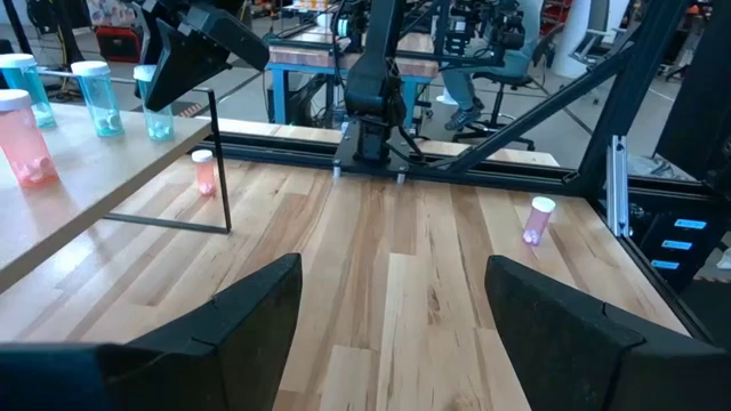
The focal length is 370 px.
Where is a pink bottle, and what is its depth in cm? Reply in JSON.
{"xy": [541, 206], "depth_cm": 46.4}
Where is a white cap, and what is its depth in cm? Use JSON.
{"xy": [87, 69], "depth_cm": 31.5}
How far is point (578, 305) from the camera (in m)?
0.074
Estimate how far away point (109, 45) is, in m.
4.231
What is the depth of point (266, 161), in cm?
64.1
